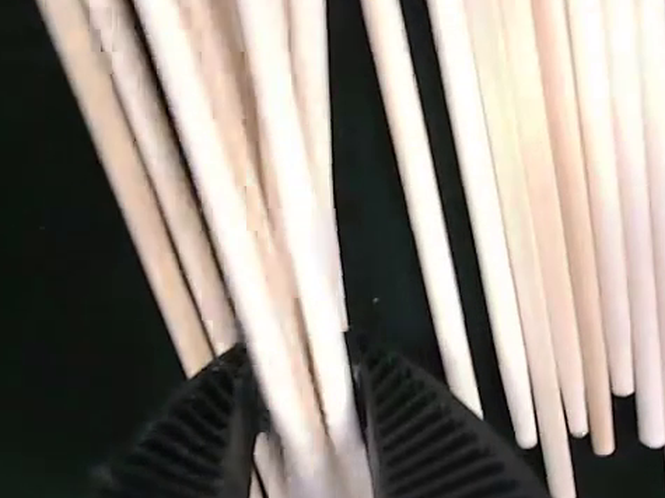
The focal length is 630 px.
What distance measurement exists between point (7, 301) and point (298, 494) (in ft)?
0.22

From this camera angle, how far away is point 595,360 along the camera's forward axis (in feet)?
0.43

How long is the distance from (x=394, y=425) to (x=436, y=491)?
0.02 m

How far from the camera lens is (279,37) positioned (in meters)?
0.10

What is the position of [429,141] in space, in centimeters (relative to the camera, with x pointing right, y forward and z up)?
(1.8, 11.9, 2.0)

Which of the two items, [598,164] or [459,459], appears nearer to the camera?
[459,459]

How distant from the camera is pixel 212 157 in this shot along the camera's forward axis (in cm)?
10.6

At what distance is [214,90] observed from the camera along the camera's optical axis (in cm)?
10.8

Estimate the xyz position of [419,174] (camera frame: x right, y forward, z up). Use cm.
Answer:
(1.6, 11.8, 1.4)

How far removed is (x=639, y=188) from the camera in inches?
4.75

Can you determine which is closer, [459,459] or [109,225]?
[459,459]

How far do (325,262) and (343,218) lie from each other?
0.037ft

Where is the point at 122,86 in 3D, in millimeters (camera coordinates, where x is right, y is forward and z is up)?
(-36, 111, 28)

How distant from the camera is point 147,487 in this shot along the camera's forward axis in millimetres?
91

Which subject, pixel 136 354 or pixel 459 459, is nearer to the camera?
pixel 459 459

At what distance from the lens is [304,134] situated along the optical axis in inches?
4.53

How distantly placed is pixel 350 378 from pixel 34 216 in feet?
0.22

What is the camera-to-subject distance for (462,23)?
10.9 cm

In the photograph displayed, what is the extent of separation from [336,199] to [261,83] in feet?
0.09

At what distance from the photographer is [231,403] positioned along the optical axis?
0.355 feet
